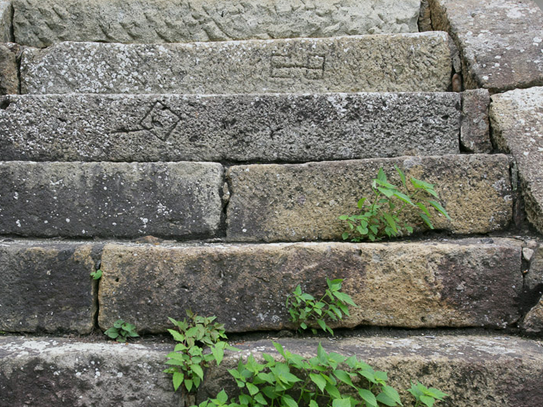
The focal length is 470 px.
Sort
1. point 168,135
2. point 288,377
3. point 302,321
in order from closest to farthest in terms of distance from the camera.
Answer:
point 288,377
point 302,321
point 168,135

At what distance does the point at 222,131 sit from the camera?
226 centimetres

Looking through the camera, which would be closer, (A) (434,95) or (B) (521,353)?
(B) (521,353)

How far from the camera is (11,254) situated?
68.1 inches

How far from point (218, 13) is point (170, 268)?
74.9 inches

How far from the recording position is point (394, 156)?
228 cm

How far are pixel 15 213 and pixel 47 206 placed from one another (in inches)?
5.7

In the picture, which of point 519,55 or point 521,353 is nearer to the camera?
point 521,353

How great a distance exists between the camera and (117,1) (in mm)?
2936

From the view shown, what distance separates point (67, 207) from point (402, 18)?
237cm

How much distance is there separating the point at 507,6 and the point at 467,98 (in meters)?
0.89

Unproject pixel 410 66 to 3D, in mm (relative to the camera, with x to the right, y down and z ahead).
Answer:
(743, -736, 2676)

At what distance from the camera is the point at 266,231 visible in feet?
6.76

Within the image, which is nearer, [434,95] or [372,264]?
[372,264]

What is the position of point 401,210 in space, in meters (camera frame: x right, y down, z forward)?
(0.55, 0.03, 2.06)

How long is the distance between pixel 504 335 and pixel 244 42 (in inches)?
76.1

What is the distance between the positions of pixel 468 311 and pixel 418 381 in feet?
1.39

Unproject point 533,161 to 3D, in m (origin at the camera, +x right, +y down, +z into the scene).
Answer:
(1.12, -0.18, 2.16)

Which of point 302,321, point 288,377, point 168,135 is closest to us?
point 288,377

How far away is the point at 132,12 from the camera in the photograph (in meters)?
2.94

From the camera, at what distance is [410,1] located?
3132mm

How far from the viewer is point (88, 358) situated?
153cm

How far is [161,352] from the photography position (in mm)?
1583
